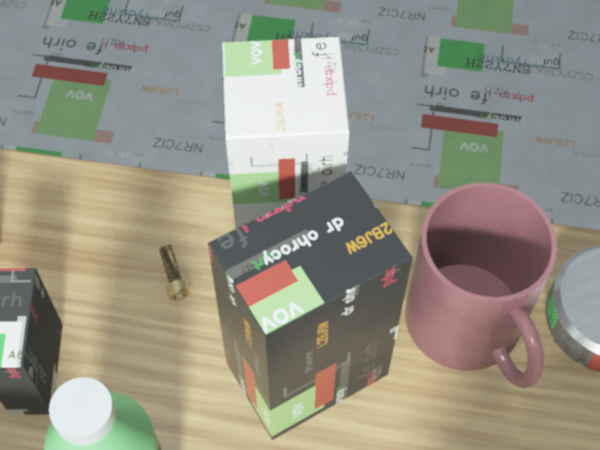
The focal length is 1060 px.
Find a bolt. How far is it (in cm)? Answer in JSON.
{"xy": [173, 275], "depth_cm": 74.2}
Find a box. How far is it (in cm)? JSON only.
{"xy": [27, 343], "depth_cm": 63.8}
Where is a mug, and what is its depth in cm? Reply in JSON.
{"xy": [483, 261], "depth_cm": 74.4}
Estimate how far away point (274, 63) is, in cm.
59.9
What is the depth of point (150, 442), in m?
0.559
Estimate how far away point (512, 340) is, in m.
0.697
